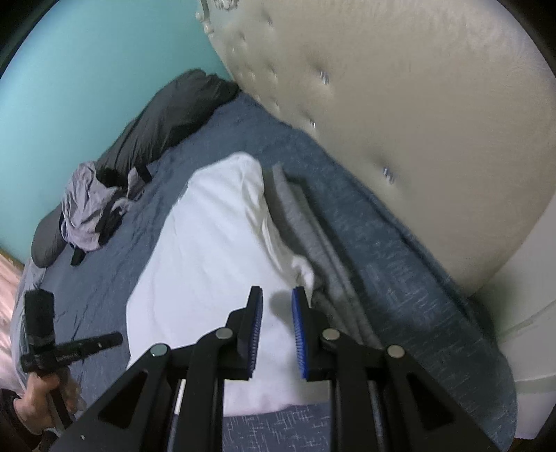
Depth-wise, how much farther is the spot at pixel column 170, row 73 than the spot at pixel column 372, row 234?
Approximately 59.9 centimetres.
how far apart the spot at pixel column 252, row 415 and the spot at pixel column 170, row 73
Approximately 139.9 centimetres.
What's the front-to-back distance from the spot at pixel column 435, row 376 to the spot at pixel column 121, row 231, relative to the camera?
Approximately 47.2 centimetres.
The spot at pixel column 280, row 392 nearer to the lens than the spot at pixel column 150, row 327? (yes/no)
Yes.
i need the depth for the spot at pixel column 252, row 415
Approximately 15.7 centimetres.
What's the distance between the spot at pixel column 150, row 327 and the spot at pixel column 372, row 234?
Approximately 25.6 centimetres.
